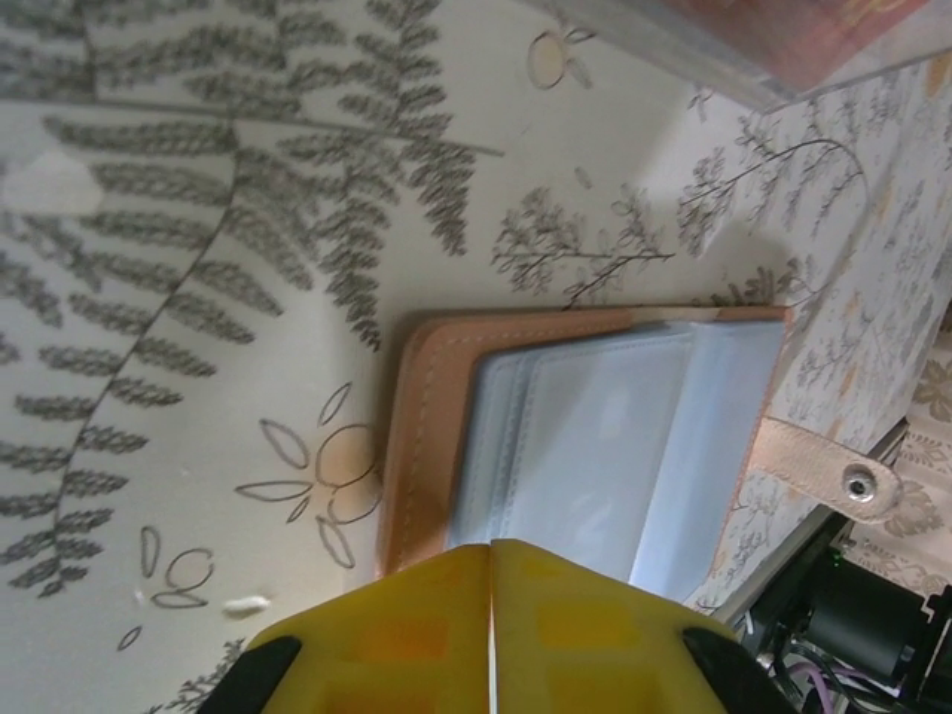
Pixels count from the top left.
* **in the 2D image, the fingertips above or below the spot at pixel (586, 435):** below
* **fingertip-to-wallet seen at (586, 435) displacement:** right 19 millimeters, up 10 millimeters and forward 25 millimeters
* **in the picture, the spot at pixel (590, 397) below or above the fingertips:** above
